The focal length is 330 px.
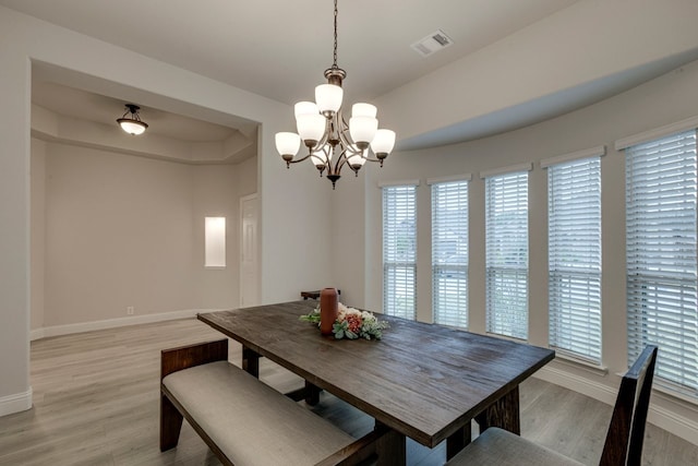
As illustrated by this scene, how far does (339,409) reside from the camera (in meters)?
2.58

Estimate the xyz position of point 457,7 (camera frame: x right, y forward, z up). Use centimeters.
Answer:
(83, 251, 173)

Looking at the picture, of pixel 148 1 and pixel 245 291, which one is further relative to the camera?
pixel 245 291

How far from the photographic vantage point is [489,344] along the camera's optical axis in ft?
5.98

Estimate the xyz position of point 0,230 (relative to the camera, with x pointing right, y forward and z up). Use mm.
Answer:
(-2710, 2545, 17)

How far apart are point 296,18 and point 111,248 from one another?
15.3ft

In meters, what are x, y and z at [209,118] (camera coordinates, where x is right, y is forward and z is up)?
(-1.64, 3.86, 1.35)

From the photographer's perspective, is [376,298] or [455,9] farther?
[376,298]

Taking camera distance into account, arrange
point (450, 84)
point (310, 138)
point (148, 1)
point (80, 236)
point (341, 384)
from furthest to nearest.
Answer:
1. point (80, 236)
2. point (450, 84)
3. point (148, 1)
4. point (310, 138)
5. point (341, 384)

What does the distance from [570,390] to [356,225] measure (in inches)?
113

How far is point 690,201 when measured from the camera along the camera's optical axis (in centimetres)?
224

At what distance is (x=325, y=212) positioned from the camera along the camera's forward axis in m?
4.65

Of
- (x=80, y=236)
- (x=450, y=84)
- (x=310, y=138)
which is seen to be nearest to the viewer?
(x=310, y=138)

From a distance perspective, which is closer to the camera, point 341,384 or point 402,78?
point 341,384

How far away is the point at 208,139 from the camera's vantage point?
5.58m

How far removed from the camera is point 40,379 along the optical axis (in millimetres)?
3184

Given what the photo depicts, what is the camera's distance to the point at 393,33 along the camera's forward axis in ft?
9.25

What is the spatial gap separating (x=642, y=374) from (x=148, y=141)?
20.4 ft

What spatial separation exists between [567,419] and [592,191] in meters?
1.88

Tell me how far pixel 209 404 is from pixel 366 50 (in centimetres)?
308

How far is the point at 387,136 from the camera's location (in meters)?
2.29

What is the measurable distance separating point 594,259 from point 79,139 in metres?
6.47

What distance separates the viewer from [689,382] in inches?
87.3
